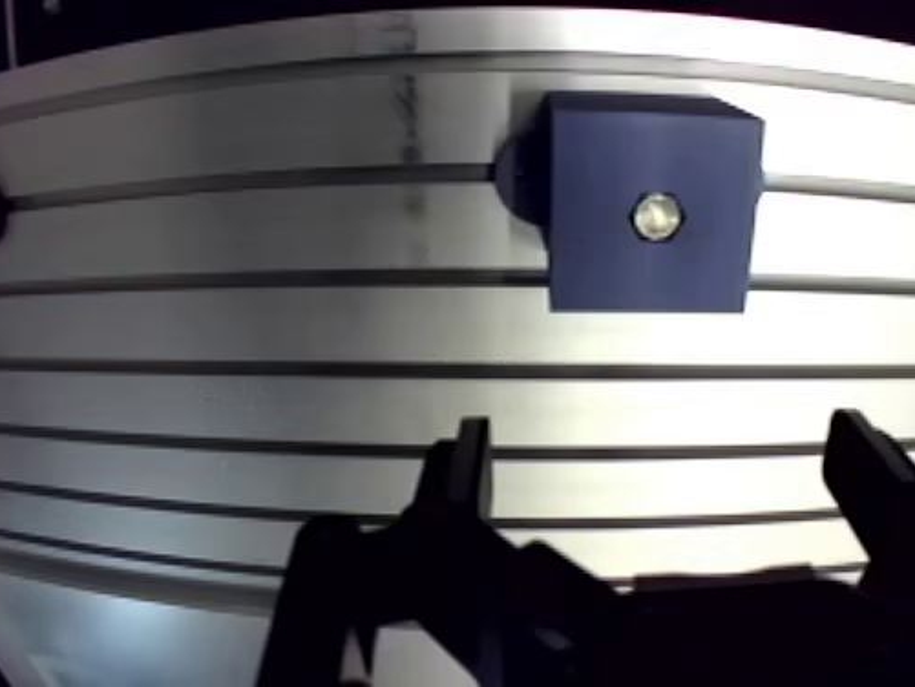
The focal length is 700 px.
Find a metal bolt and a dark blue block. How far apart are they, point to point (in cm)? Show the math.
Metal bolt: at (656, 212), depth ≈ 24.1 cm
Dark blue block: at (638, 143), depth ≈ 23.1 cm
Difference across the image ≈ 2.3 cm
Depth difference = 24.1 − 23.1 = 1.0 cm
Straight-line distance = √(difference across the image² + depth difference²) = √(2.3² + 1.0²) = 2.5 cm
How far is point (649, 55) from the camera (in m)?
0.28
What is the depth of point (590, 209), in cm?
24.0
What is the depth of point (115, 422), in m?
0.36
